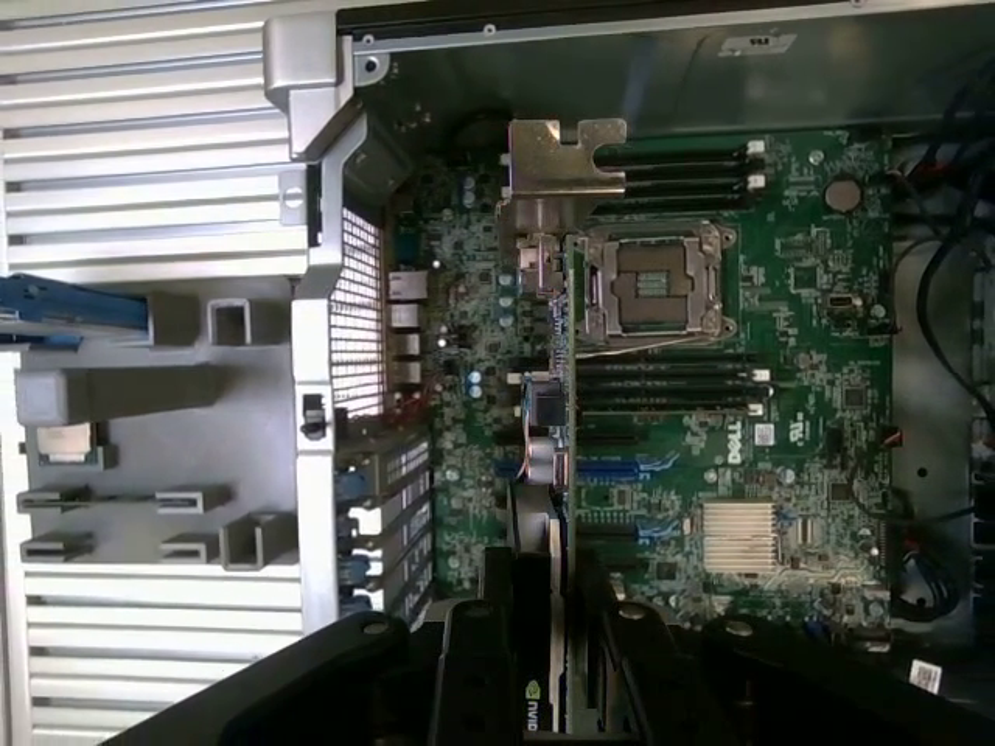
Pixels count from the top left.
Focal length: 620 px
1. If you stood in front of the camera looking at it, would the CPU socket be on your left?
Yes.
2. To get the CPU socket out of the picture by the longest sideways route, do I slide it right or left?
Left.
